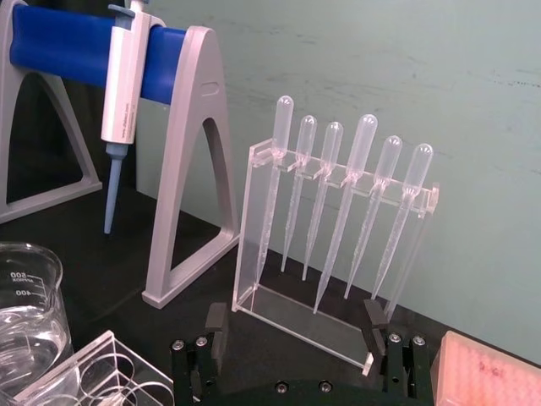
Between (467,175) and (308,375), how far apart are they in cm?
46.1

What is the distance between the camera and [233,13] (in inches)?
27.41

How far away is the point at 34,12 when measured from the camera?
37.9 centimetres

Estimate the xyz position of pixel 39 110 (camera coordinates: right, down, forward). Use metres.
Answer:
(-0.538, -0.218, 0.769)

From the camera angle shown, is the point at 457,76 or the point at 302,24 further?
the point at 302,24

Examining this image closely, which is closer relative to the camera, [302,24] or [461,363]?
[461,363]

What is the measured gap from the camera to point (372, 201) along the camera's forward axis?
271 millimetres

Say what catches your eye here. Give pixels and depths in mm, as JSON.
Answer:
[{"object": "pink block", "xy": [486, 372], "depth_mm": 277}, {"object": "pipette stand", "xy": [304, 317], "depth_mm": 368}]

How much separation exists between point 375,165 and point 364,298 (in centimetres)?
33.4

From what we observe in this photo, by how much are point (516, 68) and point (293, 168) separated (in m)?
0.44

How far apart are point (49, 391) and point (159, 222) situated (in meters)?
0.17

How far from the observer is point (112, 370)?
0.27 m

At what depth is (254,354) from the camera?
0.32 m

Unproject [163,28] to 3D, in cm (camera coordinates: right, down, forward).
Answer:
(-10.1, -16.6, 31.3)

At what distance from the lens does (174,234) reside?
0.34 m

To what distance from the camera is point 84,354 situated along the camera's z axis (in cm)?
21.6

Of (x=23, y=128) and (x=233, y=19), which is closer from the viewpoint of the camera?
(x=233, y=19)

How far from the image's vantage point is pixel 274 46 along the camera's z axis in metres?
0.68
